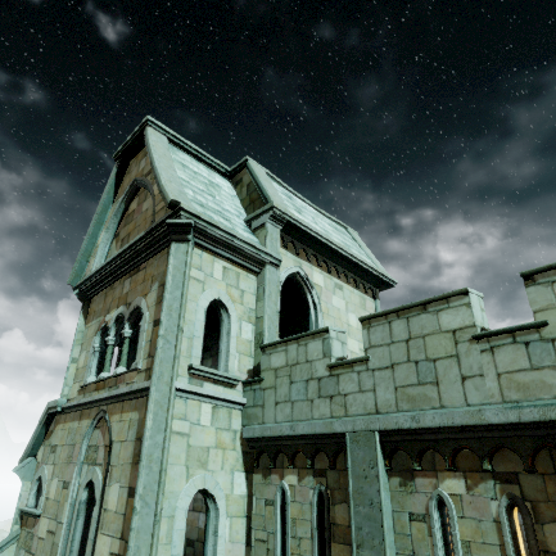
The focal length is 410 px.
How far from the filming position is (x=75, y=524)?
8987 mm

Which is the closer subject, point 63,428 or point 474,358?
point 474,358

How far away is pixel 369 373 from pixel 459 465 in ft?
6.56

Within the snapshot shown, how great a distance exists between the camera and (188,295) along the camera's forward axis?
9672 mm

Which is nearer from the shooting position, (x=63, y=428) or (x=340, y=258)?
(x=63, y=428)

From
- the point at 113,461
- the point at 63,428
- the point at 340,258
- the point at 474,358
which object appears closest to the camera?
the point at 474,358

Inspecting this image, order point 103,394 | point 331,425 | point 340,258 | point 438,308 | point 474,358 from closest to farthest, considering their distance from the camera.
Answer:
point 474,358
point 438,308
point 331,425
point 103,394
point 340,258

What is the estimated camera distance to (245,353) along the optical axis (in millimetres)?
10494

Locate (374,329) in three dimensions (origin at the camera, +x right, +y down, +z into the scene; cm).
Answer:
(178, 100, 814)

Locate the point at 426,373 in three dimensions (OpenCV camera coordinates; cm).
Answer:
(241, 159, 716)

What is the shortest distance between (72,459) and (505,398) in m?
10.0

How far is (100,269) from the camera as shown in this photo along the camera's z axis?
12378 millimetres

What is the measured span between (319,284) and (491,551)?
353 inches

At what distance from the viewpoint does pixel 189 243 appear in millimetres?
9935

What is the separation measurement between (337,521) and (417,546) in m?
1.47

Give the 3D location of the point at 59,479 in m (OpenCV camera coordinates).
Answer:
(-5.96, 5.51, 10.33)

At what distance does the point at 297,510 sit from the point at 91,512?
5.16 m

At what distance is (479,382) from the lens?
658 centimetres

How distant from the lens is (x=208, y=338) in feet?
58.6

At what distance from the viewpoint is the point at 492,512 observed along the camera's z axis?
605 centimetres

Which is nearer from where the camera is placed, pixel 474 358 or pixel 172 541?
pixel 474 358

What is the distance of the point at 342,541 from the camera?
23.8 ft

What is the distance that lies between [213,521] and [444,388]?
5.39 m
